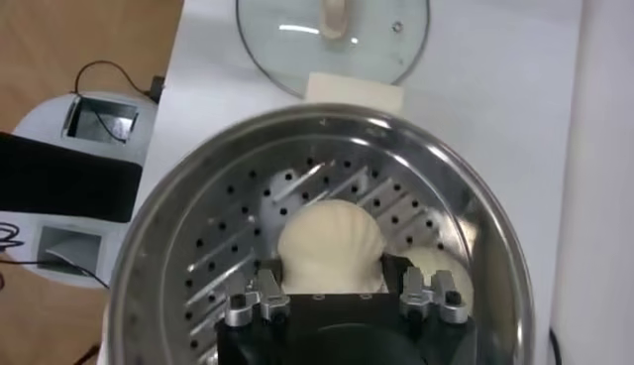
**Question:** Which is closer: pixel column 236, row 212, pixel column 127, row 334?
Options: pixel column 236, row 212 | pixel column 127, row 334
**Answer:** pixel column 127, row 334

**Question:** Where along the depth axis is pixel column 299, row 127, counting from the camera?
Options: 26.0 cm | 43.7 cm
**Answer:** 26.0 cm

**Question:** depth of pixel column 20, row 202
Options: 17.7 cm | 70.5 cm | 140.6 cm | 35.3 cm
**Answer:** 70.5 cm

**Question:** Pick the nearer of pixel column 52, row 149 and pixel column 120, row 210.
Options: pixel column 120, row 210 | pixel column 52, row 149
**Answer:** pixel column 52, row 149

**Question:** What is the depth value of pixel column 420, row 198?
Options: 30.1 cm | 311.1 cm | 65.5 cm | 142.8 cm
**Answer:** 30.1 cm

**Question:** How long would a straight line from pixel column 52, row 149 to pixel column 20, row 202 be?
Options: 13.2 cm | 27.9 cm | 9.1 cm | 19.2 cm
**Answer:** 13.2 cm

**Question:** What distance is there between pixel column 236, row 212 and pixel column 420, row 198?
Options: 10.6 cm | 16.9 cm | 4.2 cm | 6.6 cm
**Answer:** 16.9 cm

